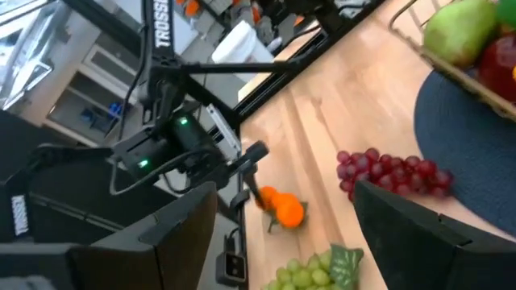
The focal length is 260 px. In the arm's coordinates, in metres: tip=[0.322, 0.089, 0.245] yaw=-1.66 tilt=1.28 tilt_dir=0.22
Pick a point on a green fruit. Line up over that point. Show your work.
Green fruit: pixel (461, 27)
Where the gripper would land: below the image
Error right in the image ≈ 0.136 m
Error up in the image ≈ 0.220 m
Image right, in the arm's axes = (cos(yaw), sin(yaw)) = (cos(-1.66), sin(-1.66)) = (-0.089, -0.996)
Image up, in the arm's axes = (-sin(yaw), cos(yaw)) = (0.996, -0.089)
Move = error right × image right + error up × image up = 0.136 × (-0.089, -0.996) + 0.220 × (0.996, -0.089) = (0.207, -0.155) m
Target = tip + move = (0.322, 0.089) + (0.207, -0.155) = (0.529, -0.066) m
Distance to move = √(0.207² + (-0.155)²) = 0.259 m
Lined up before moving (within 0.02 m)? 0.259 ≥ 0.02, so no
